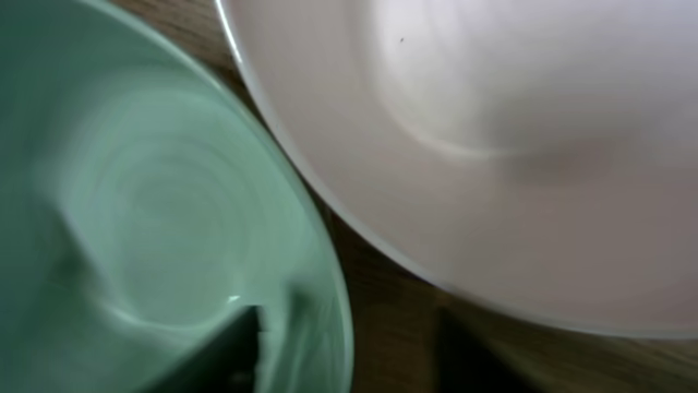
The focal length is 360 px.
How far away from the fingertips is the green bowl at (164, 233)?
64 mm.
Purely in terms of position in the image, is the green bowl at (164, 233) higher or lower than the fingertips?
Higher.
